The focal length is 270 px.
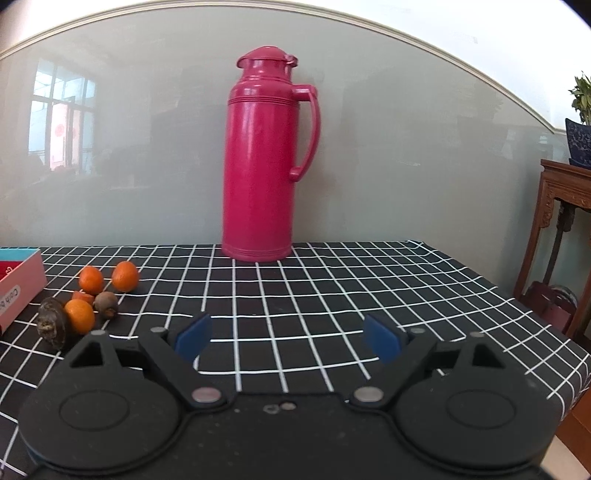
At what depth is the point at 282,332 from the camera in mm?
292

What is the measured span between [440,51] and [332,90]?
0.385 metres

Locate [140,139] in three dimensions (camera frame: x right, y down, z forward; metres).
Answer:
(-0.302, -0.228, 0.469)

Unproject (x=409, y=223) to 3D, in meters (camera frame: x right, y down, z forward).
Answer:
(0.313, -0.072, 0.664)

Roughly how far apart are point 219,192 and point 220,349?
0.370 meters

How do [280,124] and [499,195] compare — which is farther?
[499,195]

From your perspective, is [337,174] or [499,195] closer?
[337,174]

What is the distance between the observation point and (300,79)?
1.642 ft

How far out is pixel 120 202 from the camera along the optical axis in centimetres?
49.8

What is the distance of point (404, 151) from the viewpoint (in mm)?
600

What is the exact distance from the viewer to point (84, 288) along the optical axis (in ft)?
0.958

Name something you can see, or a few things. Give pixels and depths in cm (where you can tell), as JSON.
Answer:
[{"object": "wooden stand", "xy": [558, 236]}, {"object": "tall pink thermos", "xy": [264, 163], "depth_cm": 43.3}]

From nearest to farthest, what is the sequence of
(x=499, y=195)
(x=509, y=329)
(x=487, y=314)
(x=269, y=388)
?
(x=269, y=388) → (x=509, y=329) → (x=487, y=314) → (x=499, y=195)

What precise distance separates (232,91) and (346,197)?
33.8cm

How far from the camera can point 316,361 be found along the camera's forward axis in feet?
0.819

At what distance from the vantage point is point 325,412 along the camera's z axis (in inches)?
2.02

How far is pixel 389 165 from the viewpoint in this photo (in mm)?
604

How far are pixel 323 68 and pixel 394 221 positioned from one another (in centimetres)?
40.6
